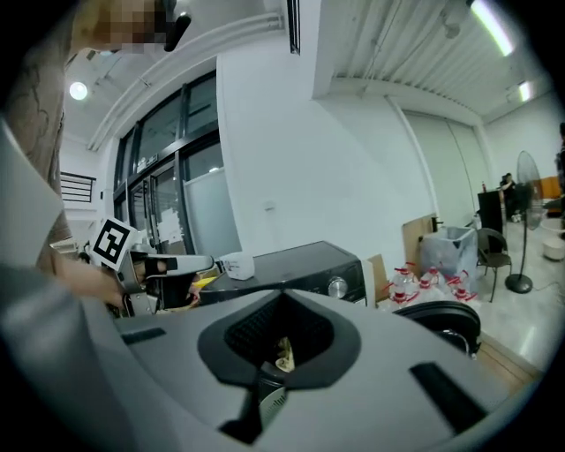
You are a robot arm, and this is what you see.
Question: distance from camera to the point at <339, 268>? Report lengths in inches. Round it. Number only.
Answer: 15

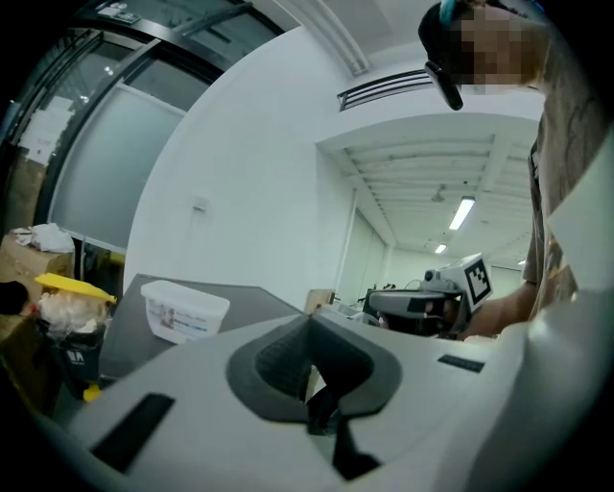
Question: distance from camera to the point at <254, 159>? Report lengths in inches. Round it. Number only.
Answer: 40

